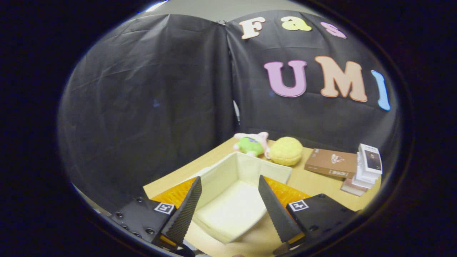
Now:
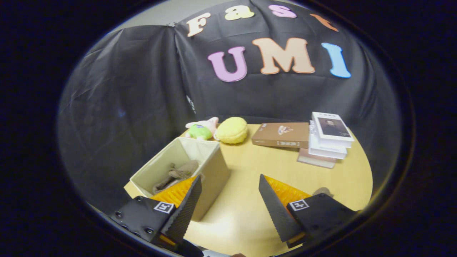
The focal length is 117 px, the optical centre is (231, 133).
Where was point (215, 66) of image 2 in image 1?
[270, 76]
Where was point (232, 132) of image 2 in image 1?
[289, 155]
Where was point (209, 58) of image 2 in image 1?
[265, 66]
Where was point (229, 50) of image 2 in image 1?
[289, 62]
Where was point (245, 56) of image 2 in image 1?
[306, 72]
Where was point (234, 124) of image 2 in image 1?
[291, 146]
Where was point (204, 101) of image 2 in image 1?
[252, 111]
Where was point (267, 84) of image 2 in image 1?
[322, 106]
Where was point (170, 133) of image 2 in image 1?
[212, 140]
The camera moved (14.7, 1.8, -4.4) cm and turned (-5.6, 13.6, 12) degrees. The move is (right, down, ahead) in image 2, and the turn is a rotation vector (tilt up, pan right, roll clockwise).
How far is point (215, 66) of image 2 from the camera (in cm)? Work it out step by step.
Match in image 1: (270, 76)
Lens distortion: too large to triangulate
Depth by eye ≈ 78.7 cm
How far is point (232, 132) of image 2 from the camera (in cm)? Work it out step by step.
Match in image 1: (289, 155)
Lens distortion: too large to triangulate
Depth by eye ≈ 55.6 cm
